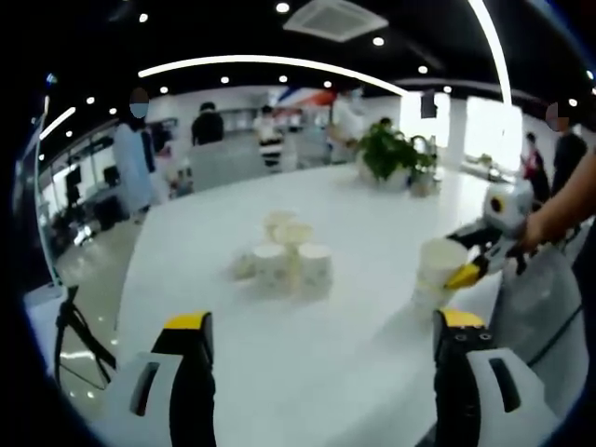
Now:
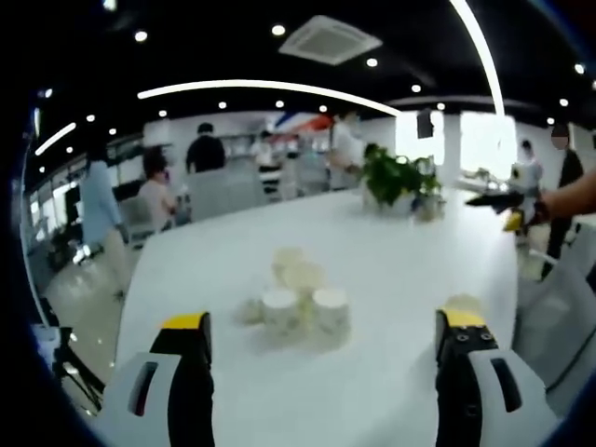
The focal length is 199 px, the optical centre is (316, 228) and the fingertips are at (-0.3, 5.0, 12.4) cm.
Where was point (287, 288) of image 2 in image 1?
[276, 243]
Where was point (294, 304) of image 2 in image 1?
[282, 257]
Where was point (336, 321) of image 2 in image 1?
[319, 273]
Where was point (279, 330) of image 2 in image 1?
[267, 280]
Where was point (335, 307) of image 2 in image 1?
[317, 257]
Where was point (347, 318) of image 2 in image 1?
[330, 271]
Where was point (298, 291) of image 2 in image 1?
[286, 246]
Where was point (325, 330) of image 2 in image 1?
[309, 281]
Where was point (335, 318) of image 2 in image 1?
[317, 269]
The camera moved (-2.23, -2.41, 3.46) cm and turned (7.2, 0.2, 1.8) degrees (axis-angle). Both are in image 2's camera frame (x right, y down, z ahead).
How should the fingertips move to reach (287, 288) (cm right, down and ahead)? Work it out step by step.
Same point in image 1: (276, 243)
Lens distortion: too large to triangulate
Estimated depth ≈ 29.6 cm
Right of the camera ≈ -4.5 cm
Down from the camera ≈ 9.2 cm
Offset = (right, down, depth) − fingertips = (-4.5, 9.2, 29.6) − (-0.3, 5.0, 12.4) = (-4.2, 4.2, 17.2) cm
Is that point where the fingertips would close? no
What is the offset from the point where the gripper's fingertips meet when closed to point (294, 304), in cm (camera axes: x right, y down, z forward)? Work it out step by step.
Same point in image 1: (282, 257)
Lens distortion: too large to triangulate
Estimated depth ≈ 25.2 cm
Right of the camera ≈ -2.9 cm
Down from the camera ≈ 10.2 cm
Offset = (right, down, depth) − fingertips = (-2.9, 10.2, 25.2) − (-0.3, 5.0, 12.4) = (-2.6, 5.2, 12.8) cm
Is that point where the fingertips would close? no
